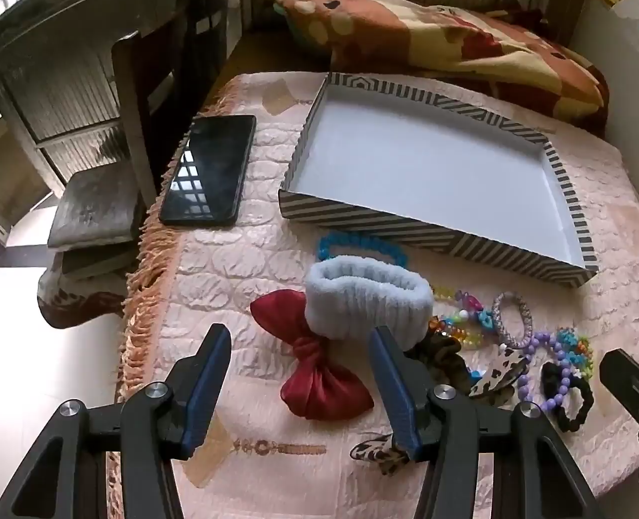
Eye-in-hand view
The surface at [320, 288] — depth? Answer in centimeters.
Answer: around 18.1 cm
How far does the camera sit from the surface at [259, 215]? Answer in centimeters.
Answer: around 26.5 cm
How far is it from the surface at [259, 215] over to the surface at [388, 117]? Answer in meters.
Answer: around 0.212 m
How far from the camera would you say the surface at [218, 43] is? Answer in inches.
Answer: around 24.6 in
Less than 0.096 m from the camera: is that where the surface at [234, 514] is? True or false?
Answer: false
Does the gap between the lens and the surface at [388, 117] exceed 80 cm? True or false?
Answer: false
